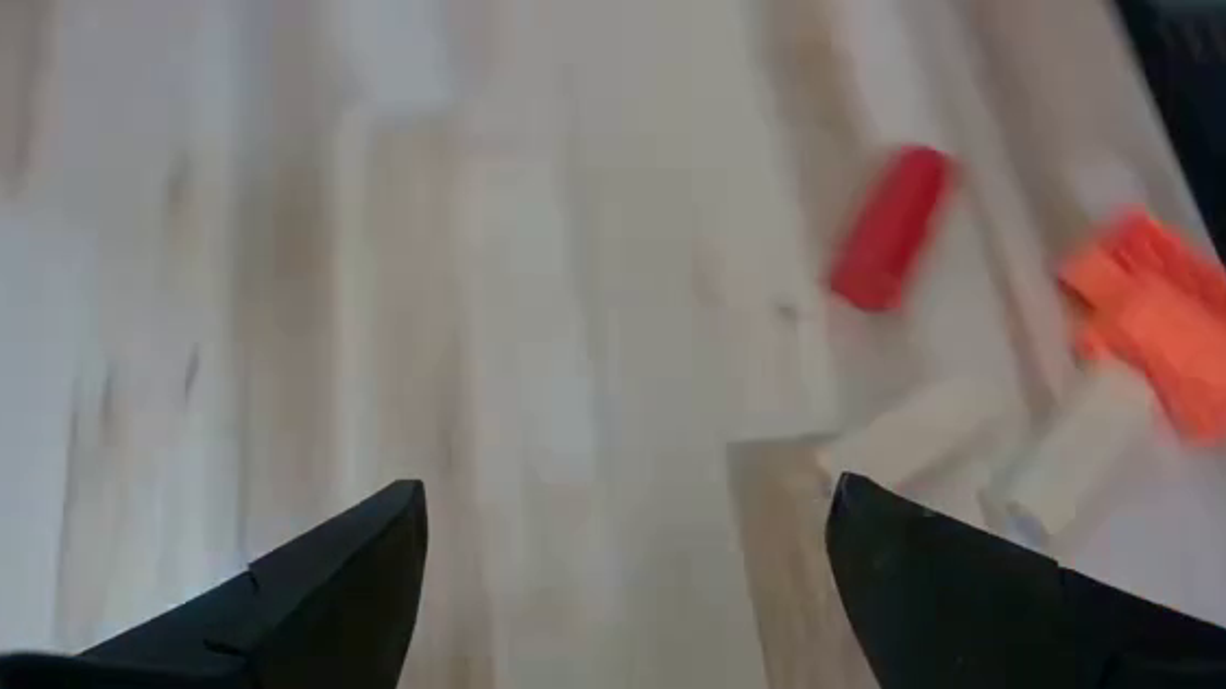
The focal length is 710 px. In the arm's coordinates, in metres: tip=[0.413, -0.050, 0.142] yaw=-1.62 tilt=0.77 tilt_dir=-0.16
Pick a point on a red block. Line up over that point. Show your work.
Red block: pixel (891, 225)
Going straight down, the gripper lands at: (550, 612)
Offset right in the picture ~ 0.122 m
Offset up in the picture ~ 0.133 m
Picture right, in the arm's axes = (cos(yaw), sin(yaw)) = (cos(-1.62), sin(-1.62)) = (-0.049, -0.999)
Picture up, in the arm's axes = (-sin(yaw), cos(yaw)) = (0.999, -0.049)
Move = offset right * picture right + offset up * picture up = 0.122 * (-0.049, -0.999) + 0.133 * (0.999, -0.049) = (0.127, -0.128) m
Target = tip + move = (0.413, -0.050) + (0.127, -0.128) = (0.540, -0.178) m
Distance to move = sqrt(0.127**2 + (-0.128)**2) = 0.180 m
Lined up before the move (within 0.02 m)? 0.180 >= 0.02, so no
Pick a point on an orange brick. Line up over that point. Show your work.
Orange brick: pixel (1163, 321)
Going straight down, the gripper lands at: (550, 612)
Offset right in the picture ~ 0.222 m
Offset up in the picture ~ 0.101 m
Picture right, in the arm's axes = (cos(yaw), sin(yaw)) = (cos(-1.62), sin(-1.62)) = (-0.049, -0.999)
Picture up, in the arm's axes = (-sin(yaw), cos(yaw)) = (0.999, -0.049)
Move = offset right * picture right + offset up * picture up = 0.222 * (-0.049, -0.999) + 0.101 * (0.999, -0.049) = (0.090, -0.227) m
Target = tip + move = (0.413, -0.050) + (0.090, -0.227) = (0.503, -0.277) m
Distance to move = sqrt(0.090**2 + (-0.227)**2) = 0.244 m
Lined up before the move (within 0.02 m)? 0.244 >= 0.02, so no
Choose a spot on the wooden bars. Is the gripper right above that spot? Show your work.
Wooden bars: pixel (921, 437)
Going straight down, the gripper lands at: (550, 612)
Offset right in the picture ~ 0.138 m
Offset up in the picture ~ 0.064 m
Picture right, in the arm's axes = (cos(yaw), sin(yaw)) = (cos(-1.62), sin(-1.62)) = (-0.049, -0.999)
Picture up, in the arm's axes = (-sin(yaw), cos(yaw)) = (0.999, -0.049)
Move = offset right * picture right + offset up * picture up = 0.138 * (-0.049, -0.999) + 0.064 * (0.999, -0.049) = (0.057, -0.141) m
Target = tip + move = (0.413, -0.050) + (0.057, -0.141) = (0.470, -0.191) m
Distance to move = sqrt(0.057**2 + (-0.141)**2) = 0.152 m
Lined up (within 0.02 m)? 0.152 >= 0.02, so no
